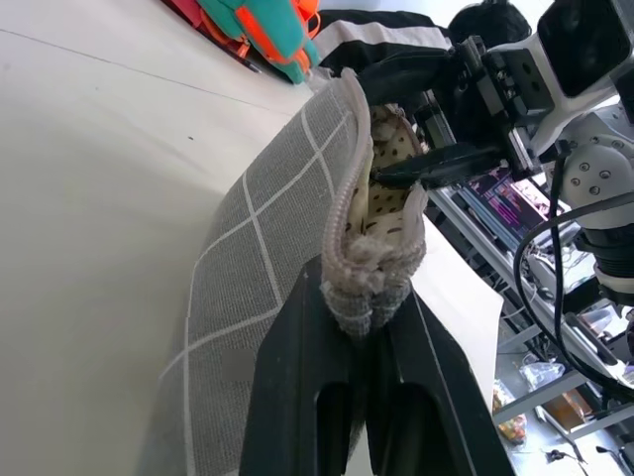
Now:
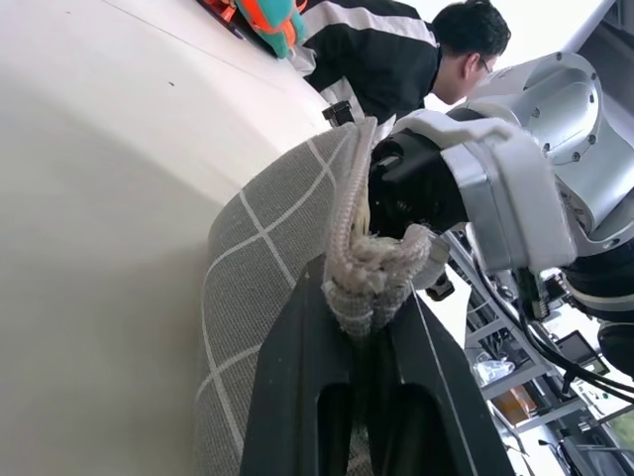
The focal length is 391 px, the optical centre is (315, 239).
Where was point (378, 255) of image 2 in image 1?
on the gripper
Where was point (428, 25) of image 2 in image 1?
[444, 31]
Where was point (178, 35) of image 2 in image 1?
[196, 80]
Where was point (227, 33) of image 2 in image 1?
[243, 68]
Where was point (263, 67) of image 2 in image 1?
[279, 97]
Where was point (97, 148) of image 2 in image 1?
[124, 203]
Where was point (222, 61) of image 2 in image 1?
[238, 99]
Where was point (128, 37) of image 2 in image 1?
[149, 91]
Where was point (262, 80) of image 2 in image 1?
[278, 111]
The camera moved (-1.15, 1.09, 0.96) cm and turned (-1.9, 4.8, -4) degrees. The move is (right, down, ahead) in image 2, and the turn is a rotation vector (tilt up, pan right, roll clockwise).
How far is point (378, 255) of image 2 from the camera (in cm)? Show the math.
Same point in image 1: it moves with the camera, so can't triangulate
Depth ≈ 6.5 cm
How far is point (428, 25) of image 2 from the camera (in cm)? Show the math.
Same point in image 1: (444, 31)
Lens distortion: small
Corrected for the turn = (444, 31) rotated by (1.9, -4.8, 4) degrees = (425, 28)
Shift in x = 425 - 428 = -3 px, too small to triangulate
Depth ≈ 101.9 cm
